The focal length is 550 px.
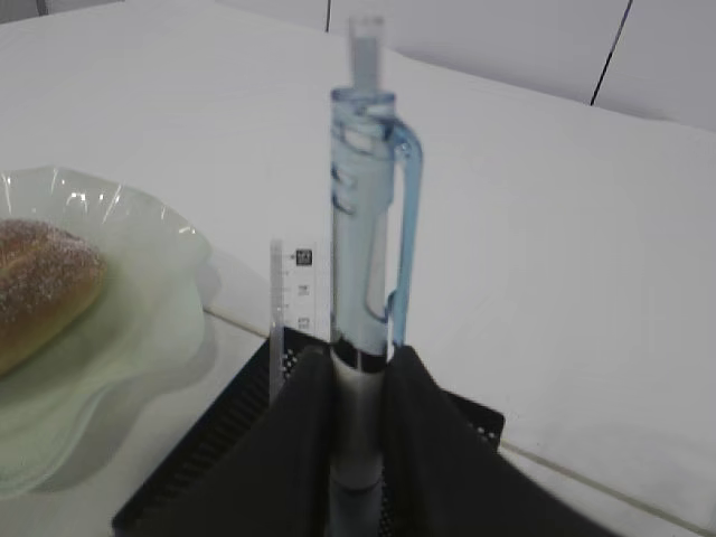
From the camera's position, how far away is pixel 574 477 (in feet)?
0.862

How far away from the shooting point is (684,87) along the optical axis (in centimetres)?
71.0

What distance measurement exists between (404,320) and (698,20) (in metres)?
0.598

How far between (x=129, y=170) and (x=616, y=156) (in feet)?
1.597

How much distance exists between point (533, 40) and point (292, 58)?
32.9 centimetres

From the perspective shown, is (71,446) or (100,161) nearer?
(71,446)

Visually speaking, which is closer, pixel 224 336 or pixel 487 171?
pixel 224 336

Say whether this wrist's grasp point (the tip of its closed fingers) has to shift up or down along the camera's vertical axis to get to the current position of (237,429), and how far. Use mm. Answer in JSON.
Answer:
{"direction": "down", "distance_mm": 25}

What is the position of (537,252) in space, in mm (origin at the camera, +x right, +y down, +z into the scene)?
(135, 4, 421)

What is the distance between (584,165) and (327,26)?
0.494m

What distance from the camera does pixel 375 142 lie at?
9.2cm

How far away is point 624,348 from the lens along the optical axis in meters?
0.342

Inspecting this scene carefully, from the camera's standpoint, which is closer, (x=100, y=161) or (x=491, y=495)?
(x=491, y=495)

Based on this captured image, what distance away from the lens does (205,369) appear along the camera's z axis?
0.958 ft

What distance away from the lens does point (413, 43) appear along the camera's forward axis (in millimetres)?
828

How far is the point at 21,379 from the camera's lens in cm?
26.6

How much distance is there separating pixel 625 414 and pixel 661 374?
0.157ft

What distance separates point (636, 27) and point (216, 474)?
78.7cm

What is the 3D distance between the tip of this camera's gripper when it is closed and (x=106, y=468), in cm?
17.7

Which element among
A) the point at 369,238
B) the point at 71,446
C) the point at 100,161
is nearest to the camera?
the point at 369,238

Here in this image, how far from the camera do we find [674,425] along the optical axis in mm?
295

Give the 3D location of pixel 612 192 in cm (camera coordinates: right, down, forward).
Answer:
(23.7, -5.1, 51.9)

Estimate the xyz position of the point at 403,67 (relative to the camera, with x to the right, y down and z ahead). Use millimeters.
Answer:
(60, -251, 769)

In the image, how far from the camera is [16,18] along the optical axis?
42.11 inches

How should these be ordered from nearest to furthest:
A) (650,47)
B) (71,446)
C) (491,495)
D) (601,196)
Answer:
(491,495) → (71,446) → (601,196) → (650,47)

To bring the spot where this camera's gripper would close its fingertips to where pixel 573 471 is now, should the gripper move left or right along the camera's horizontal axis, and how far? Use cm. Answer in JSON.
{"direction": "right", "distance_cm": 10.3}

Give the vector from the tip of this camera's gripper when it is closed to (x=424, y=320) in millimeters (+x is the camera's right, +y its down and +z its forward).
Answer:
(41, 20, 221)
